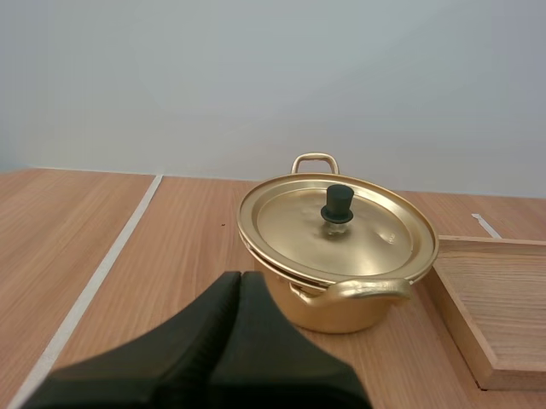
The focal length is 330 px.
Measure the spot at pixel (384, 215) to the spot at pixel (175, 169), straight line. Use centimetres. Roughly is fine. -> approx. 31 cm
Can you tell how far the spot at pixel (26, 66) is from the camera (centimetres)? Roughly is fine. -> approx. 41 cm
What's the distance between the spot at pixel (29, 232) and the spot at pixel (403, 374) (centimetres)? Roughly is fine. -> approx. 39 cm
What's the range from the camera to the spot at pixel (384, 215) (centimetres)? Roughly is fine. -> approx. 30 cm
